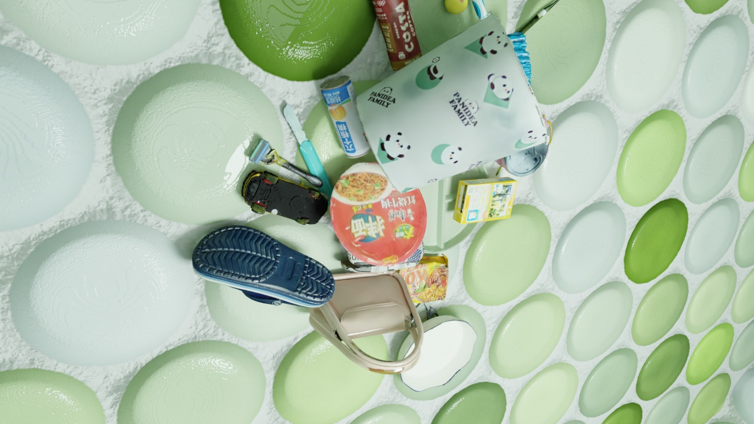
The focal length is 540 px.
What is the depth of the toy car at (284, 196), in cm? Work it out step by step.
Edge pixels: (242, 184), (324, 215)
Physical size across the line of sight ≈ 15.1 cm
Apparent size = √((324 - 242)² + (215 - 184)²) = 88 px
Depth = focal length · physical size / apparent size = 540 · 15.1 / 88 = 92.7 cm
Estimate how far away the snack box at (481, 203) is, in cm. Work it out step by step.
Edge pixels: (455, 202), (514, 198)
Physical size across the line of sight ≈ 12.5 cm
Apparent size = √((514 - 455)² + (202 - 198)²) = 59 px
Depth = focal length · physical size / apparent size = 540 · 12.5 / 59 = 114.4 cm
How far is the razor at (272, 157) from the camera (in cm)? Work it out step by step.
Edge pixels: (256, 145), (319, 187)
Physical size across the line of sight ≈ 13.1 cm
Apparent size = √((319 - 256)² + (187 - 145)²) = 76 px
Depth = focal length · physical size / apparent size = 540 · 13.1 / 76 = 93.1 cm
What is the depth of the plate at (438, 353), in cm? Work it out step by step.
Edge pixels: (455, 316), (416, 391)
Physical size across the line of sight ≈ 19.4 cm
Apparent size = √((455 - 416)² + (391 - 316)²) = 85 px
Depth = focal length · physical size / apparent size = 540 · 19.4 / 85 = 123.2 cm
